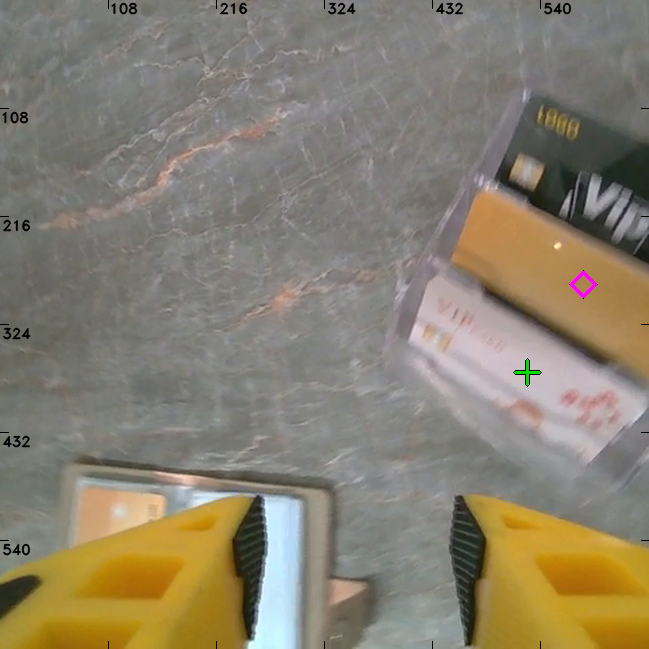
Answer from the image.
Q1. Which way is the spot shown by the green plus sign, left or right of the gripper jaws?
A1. Right

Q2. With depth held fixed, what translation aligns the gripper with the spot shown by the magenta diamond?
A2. 0.078 m right, then 0.004 m up

